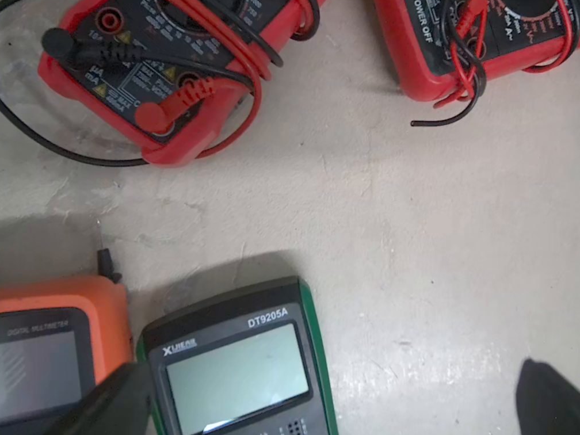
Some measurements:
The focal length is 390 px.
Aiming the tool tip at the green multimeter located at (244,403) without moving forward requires 1.7 in to the left and 3.6 in down.
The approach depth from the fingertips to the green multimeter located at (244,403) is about 2.1 in.
